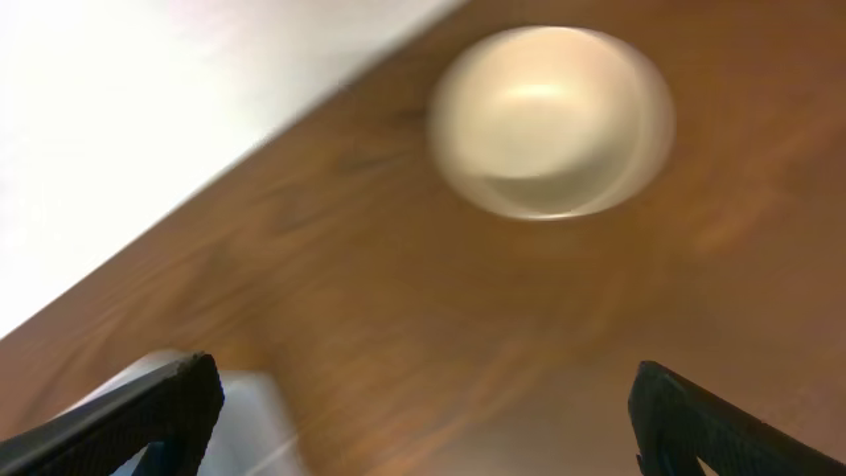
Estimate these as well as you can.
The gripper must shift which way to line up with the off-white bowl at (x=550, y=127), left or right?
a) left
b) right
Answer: b
